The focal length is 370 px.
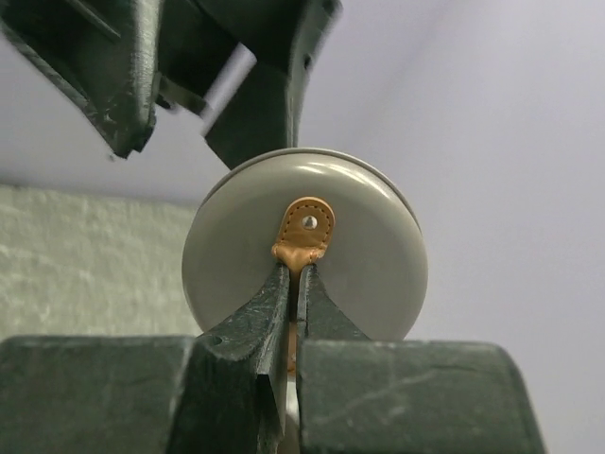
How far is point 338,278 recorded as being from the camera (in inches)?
5.77

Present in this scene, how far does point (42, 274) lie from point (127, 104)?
605 millimetres

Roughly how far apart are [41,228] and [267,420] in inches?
28.14

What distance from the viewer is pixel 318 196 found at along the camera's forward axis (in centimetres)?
14.2

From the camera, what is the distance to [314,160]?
14.4 centimetres

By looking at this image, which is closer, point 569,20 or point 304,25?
point 304,25

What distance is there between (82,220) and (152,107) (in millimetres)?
679

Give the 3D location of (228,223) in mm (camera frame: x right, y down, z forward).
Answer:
(-32, -1, 148)

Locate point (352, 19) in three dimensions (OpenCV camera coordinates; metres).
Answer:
(0.080, -0.386, 0.694)

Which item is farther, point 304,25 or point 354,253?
point 304,25

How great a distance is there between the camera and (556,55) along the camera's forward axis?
578 millimetres

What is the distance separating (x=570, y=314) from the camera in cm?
53.9

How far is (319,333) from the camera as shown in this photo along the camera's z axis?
79 millimetres

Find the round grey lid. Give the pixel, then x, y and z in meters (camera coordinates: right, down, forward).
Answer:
[364,255], at (0.021, 0.012, 0.145)

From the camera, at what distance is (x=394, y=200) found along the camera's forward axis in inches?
5.72

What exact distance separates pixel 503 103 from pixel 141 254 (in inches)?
27.86

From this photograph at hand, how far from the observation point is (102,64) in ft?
0.377

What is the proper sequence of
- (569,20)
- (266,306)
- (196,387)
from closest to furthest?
(196,387)
(266,306)
(569,20)
